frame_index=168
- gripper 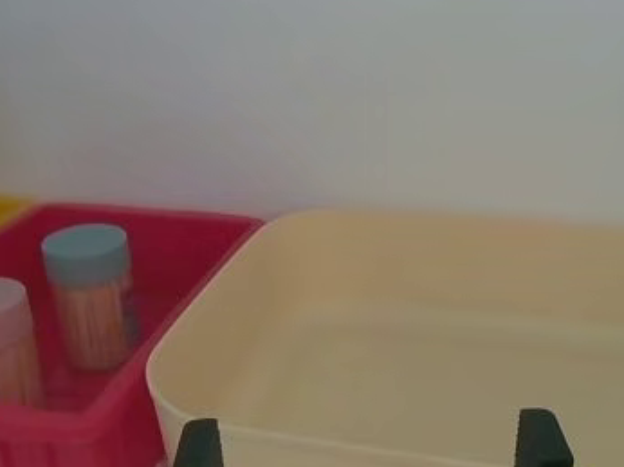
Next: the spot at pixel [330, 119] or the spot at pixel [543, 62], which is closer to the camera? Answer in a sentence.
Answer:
The spot at pixel [543, 62] is nearer.
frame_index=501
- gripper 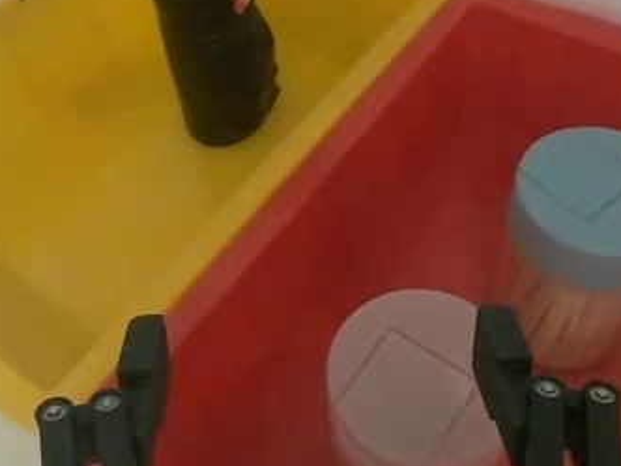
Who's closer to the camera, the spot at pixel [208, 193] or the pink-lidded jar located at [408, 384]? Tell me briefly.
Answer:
The pink-lidded jar located at [408, 384], it seems.
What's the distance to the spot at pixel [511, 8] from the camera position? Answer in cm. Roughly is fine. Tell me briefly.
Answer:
About 31 centimetres from the camera.
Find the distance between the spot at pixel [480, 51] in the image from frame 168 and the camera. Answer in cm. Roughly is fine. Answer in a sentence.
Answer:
The depth is 44 centimetres.
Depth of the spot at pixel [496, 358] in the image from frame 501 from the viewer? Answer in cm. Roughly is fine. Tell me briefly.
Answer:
Roughly 16 centimetres.
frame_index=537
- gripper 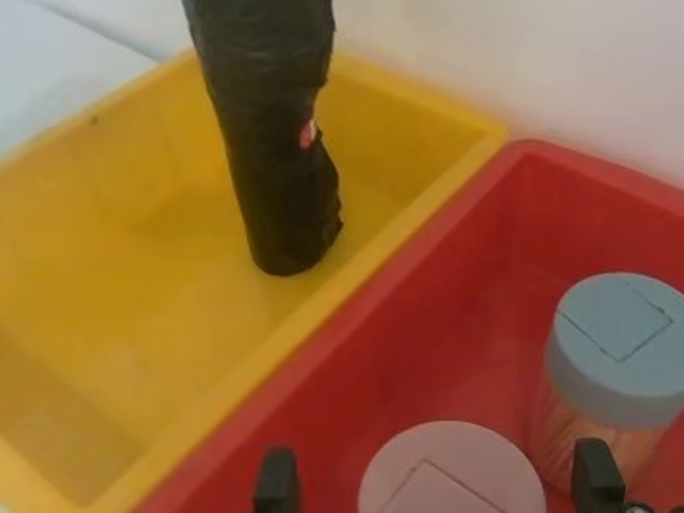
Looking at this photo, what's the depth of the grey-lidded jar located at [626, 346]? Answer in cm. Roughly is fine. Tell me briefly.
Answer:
Roughly 20 centimetres from the viewpoint.
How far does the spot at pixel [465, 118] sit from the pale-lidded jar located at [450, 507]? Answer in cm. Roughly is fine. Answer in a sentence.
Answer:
That's roughly 21 centimetres.
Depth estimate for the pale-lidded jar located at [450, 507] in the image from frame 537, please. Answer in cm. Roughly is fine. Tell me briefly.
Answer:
Maybe 17 centimetres.
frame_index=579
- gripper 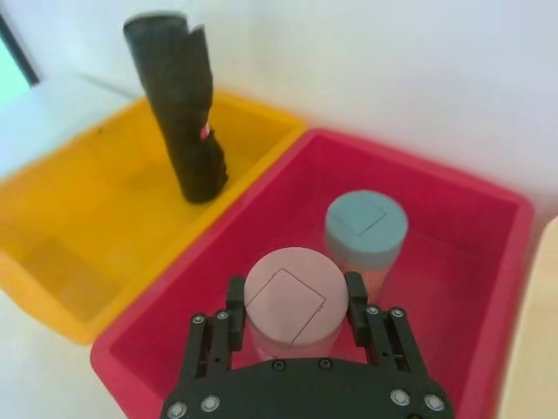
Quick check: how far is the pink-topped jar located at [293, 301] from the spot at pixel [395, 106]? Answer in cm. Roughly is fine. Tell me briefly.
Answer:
Close to 22 centimetres.
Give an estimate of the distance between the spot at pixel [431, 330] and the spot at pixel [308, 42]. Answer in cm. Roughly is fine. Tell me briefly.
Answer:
~27 centimetres
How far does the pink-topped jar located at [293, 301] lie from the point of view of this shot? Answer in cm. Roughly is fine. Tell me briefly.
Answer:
16 centimetres, roughly.
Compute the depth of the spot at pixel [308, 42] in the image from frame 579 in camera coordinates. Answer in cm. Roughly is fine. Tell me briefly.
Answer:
About 31 centimetres.
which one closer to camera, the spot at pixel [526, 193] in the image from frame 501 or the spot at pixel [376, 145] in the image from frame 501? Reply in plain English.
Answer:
The spot at pixel [526, 193] in the image from frame 501, it seems.
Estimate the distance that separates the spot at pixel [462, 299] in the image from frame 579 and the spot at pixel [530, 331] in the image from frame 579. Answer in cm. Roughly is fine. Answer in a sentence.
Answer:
It comes to 5 centimetres.
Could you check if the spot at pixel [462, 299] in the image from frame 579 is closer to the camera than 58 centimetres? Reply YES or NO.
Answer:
YES
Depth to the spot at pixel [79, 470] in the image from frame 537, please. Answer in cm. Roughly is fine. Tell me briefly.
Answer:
Looks like 29 centimetres.
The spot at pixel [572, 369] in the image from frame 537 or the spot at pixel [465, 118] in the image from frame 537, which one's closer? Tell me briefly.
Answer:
The spot at pixel [572, 369] in the image from frame 537.
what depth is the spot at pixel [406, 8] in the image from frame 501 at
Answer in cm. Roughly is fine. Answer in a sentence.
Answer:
It's 34 centimetres away.
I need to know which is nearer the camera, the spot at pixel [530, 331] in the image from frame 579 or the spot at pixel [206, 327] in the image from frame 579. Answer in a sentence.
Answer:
The spot at pixel [206, 327] in the image from frame 579 sits closer.
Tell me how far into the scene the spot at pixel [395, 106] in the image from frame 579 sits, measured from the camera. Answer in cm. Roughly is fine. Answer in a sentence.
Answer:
I'd estimate 30 centimetres.
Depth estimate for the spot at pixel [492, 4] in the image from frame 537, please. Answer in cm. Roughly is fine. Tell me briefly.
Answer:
Looks like 32 centimetres.
